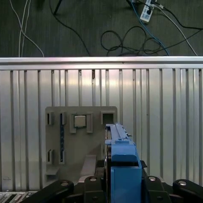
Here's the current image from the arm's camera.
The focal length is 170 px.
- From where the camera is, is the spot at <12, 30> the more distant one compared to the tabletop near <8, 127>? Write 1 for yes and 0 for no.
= 1
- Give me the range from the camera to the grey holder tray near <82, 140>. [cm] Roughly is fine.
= 49
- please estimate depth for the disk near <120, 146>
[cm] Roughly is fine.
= 13
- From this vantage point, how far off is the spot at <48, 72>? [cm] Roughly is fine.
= 50
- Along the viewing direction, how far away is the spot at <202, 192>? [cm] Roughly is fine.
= 10
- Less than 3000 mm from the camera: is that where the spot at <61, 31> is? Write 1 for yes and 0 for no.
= 1
